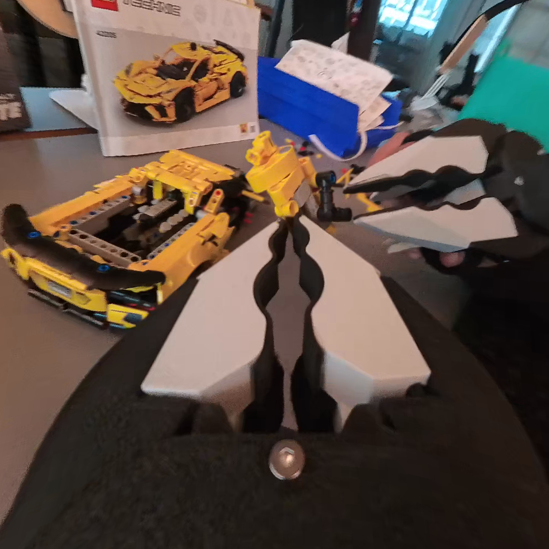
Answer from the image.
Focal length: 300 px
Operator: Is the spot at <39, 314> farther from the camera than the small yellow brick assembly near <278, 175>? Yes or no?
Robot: Yes.
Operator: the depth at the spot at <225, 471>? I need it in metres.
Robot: ~0.052 metres.
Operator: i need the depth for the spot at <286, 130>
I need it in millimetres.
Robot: ~615 millimetres.
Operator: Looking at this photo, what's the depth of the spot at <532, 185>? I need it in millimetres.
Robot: ~175 millimetres.
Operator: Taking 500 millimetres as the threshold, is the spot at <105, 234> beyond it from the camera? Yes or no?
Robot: No.
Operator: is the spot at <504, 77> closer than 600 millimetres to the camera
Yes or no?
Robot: No.
